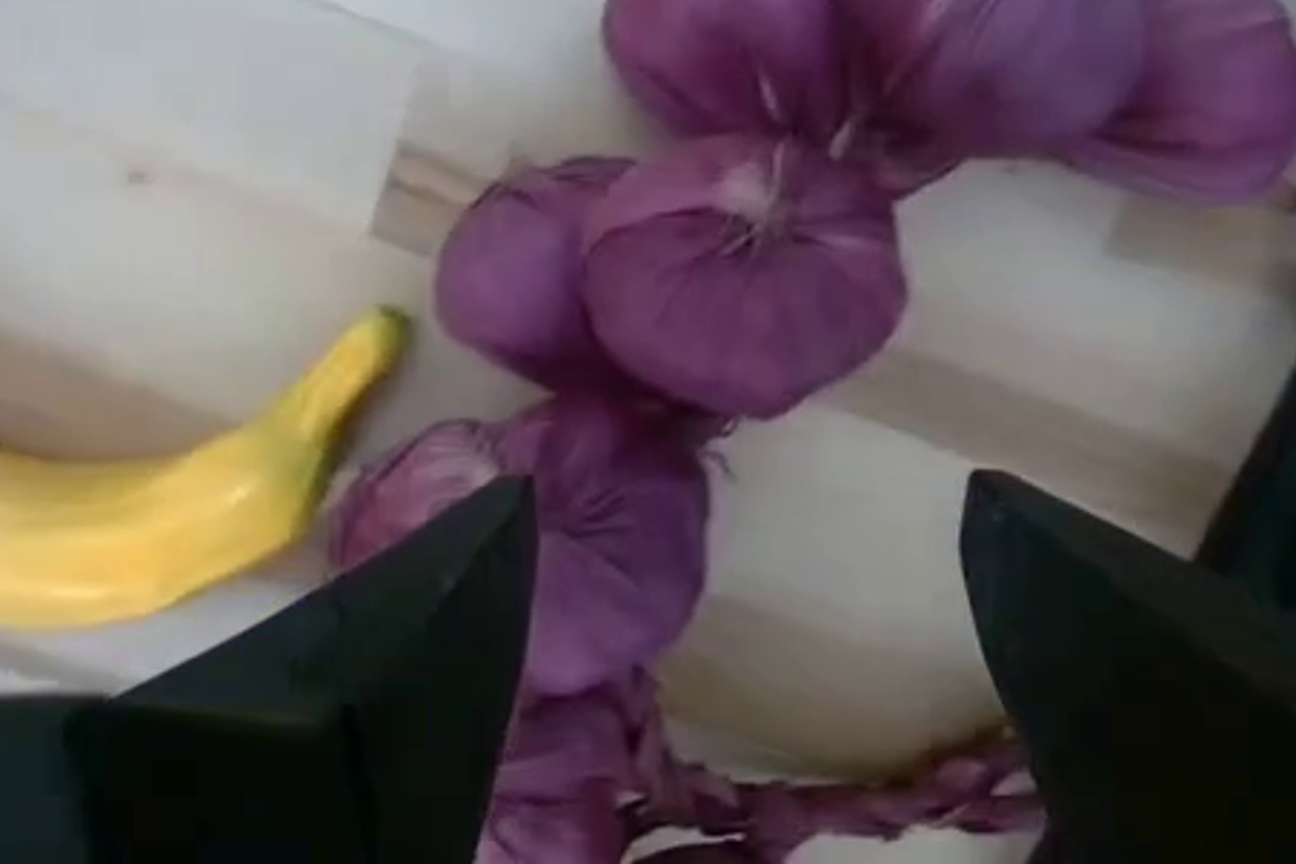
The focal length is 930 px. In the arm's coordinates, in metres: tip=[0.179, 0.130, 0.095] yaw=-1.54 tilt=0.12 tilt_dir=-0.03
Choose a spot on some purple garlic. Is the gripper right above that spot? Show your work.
Purple garlic: pixel (742, 264)
Spot straight below the gripper: (726, 417)
Offset right in the image ~ 0.002 m
Offset up in the image ~ 0.024 m
Image right, in the arm's axes = (cos(yaw), sin(yaw)) = (cos(-1.54), sin(-1.54)) = (0.031, -1.000)
Image up, in the arm's axes = (-sin(yaw), cos(yaw)) = (1.000, 0.031)
Move = offset right * image right + offset up * image up = 0.002 * (0.031, -1.000) + 0.024 * (1.000, 0.031) = (0.024, -0.001) m
Goal = tip + move = (0.179, 0.130) + (0.024, -0.001) = (0.203, 0.129) m
Length of the move = sqrt(0.024**2 + (-0.001)**2) = 0.024 m
Lined up (within 0.02 m)? 0.024 >= 0.02, so no
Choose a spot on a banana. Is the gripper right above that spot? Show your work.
Banana: pixel (1, 507)
Spot straight below the gripper: (726, 417)
Offset right in the image ~ -0.148 m
Offset up in the image ~ -0.034 m
Image right, in the arm's axes = (cos(yaw), sin(yaw)) = (cos(-1.54), sin(-1.54)) = (0.031, -1.000)
Image up, in the arm's axes = (-sin(yaw), cos(yaw)) = (1.000, 0.031)
Move = offset right * image right + offset up * image up = -0.148 * (0.031, -1.000) + (-0.034) * (1.000, 0.031) = (-0.039, 0.147) m
Goal = tip + move = (0.179, 0.130) + (-0.039, 0.147) = (0.140, 0.277) m
Length of the move = sqrt((-0.039)**2 + 0.147**2) = 0.152 m
Lined up (within 0.02 m)? 0.152 >= 0.02, so no
